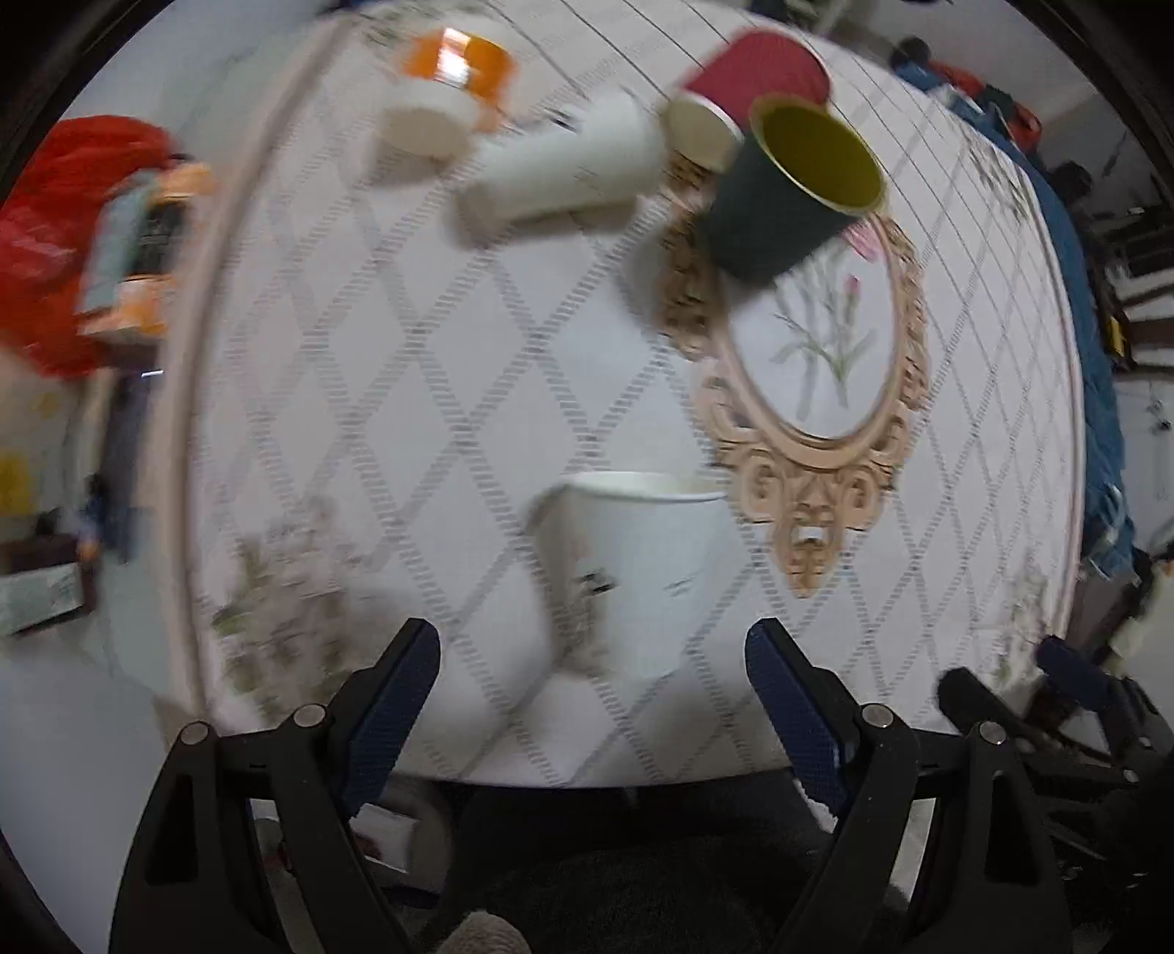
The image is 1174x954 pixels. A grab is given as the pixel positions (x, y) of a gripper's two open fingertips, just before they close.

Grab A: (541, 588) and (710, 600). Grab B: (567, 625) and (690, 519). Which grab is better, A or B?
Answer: A

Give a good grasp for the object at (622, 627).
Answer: [[543, 580], [711, 583]]

